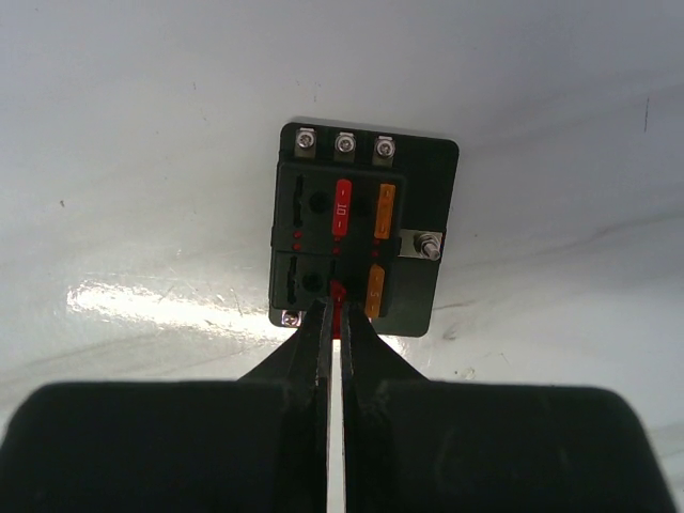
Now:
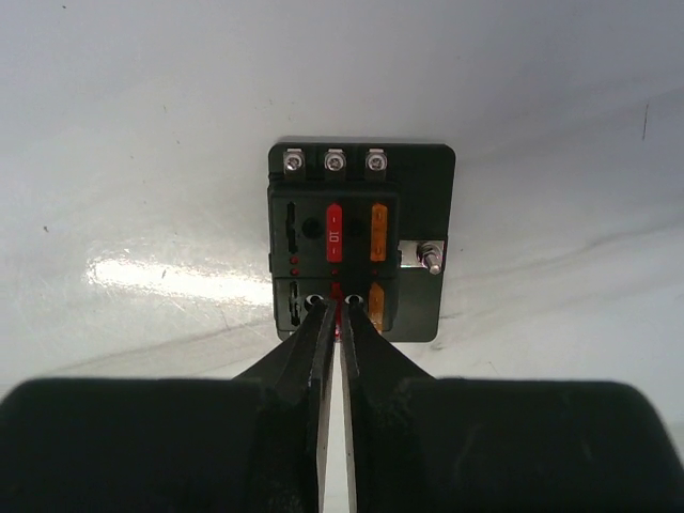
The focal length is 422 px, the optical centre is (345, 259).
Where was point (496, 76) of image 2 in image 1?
[496, 74]
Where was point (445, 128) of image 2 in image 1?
[450, 119]
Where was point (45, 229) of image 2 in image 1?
[61, 203]
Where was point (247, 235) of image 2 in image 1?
[263, 213]
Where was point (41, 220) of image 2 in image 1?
[59, 195]
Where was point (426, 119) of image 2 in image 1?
[434, 110]
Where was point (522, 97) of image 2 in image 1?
[518, 94]
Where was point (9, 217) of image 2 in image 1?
[27, 191]
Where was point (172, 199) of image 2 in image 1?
[193, 177]
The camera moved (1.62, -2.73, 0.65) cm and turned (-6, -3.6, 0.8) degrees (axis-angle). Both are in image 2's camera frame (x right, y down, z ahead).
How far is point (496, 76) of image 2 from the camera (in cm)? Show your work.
In image 1: (496, 74)
Lens distortion: small
With the camera's turn undone = (496, 74) rotated by (6, 3.6, -0.8) degrees = (533, 10)
Parallax in y = 10 - 76 = -66 px
Pixels from centre = 10 - 259 = -249 px
Depth = (focal length * move down - pixels from centre * move ahead) / parallax = (422 * (-2.73) - (-249) * 0.65) / (-66) = (-1152.06 - (-161.85)) / (-66) = -990.21 / (-66) = 15.0 cm
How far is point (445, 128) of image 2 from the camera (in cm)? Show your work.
In image 1: (450, 119)
Lens distortion: small
With the camera's turn undone = (450, 119) rotated by (6, 3.6, -0.8) degrees = (481, 63)
Parallax in y = 63 - 128 = -65 px
Pixels from centre = 63 - 259 = -196 px
Depth = (focal length * move down - pixels from centre * move ahead) / parallax = (422 * (-2.73) - (-196) * 0.65) / (-65) = (-1152.06 - (-127.4)) / (-65) = -1024.66 / (-65) = 15.8 cm
